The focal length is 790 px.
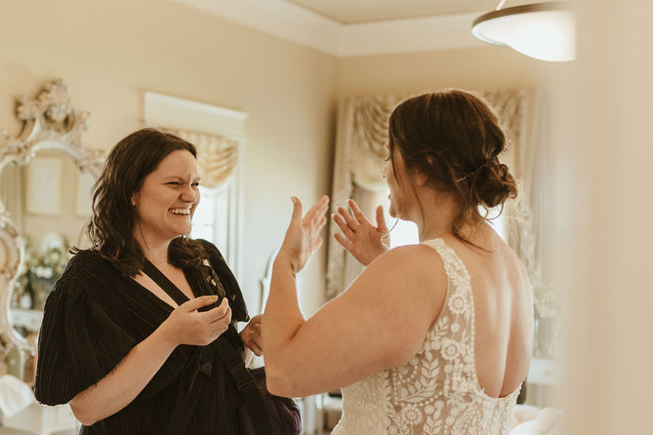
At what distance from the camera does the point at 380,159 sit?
634 centimetres

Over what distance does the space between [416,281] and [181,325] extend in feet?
1.94

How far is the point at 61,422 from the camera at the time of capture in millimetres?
3811

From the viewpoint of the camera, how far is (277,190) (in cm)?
604

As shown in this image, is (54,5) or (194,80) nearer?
(54,5)

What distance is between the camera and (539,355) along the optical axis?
702 millimetres

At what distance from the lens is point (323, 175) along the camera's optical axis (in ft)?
21.7

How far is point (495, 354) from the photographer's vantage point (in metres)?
1.29

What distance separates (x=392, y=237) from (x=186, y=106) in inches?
83.8

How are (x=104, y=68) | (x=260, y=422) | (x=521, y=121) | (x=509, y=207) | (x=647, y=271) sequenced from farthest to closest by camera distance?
(x=521, y=121) → (x=104, y=68) → (x=260, y=422) → (x=509, y=207) → (x=647, y=271)

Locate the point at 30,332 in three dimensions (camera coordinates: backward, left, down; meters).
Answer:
(-4.10, 1.55, 0.60)

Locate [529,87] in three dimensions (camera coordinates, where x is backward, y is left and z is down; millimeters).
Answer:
(-5813, -1479, -946)

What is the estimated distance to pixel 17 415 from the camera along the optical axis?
3.82 metres

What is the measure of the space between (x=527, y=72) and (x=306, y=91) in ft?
5.62

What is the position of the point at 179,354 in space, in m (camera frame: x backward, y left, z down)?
(-1.72, 0.32, 0.30)

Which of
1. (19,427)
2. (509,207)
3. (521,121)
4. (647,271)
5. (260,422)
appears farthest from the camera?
(521,121)

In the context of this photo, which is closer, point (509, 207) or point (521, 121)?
point (509, 207)

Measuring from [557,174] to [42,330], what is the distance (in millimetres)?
1455

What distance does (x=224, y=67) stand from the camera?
5453 mm

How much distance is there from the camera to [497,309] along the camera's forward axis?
50.1 inches

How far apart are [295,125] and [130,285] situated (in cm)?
457

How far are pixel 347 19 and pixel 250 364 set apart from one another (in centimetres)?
460

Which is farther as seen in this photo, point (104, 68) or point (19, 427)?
point (104, 68)
